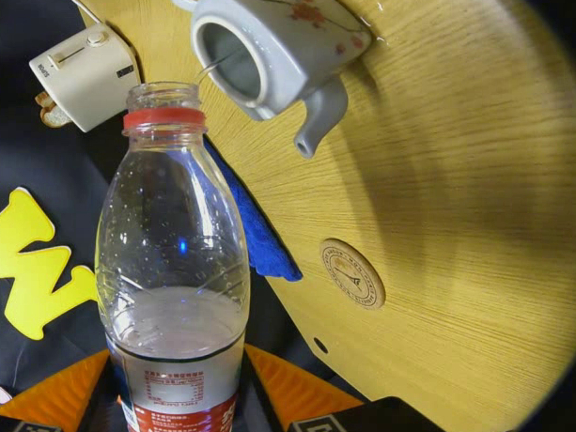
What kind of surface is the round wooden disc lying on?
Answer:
It is lying on a light, wood-grained tabletop.
please estimate depth for the coaster located at <351, 273>
A rough figure will do.
Answer:
329 mm.
For this image, determine the depth of the surface at <111, 43>. A rough figure will do.
Answer:
300 mm.
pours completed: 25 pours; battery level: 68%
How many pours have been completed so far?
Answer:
25 pours have been completed.
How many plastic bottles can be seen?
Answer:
One
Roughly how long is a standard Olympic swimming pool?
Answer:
50 metres
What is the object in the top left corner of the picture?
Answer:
A white toaster
Camera-to-open teapot located at <271, 52> range? A rough figure will do.
Answer:
93 mm.
What's the depth to the surface at <321, 114>? A rough figure will do.
Answer:
125 mm.
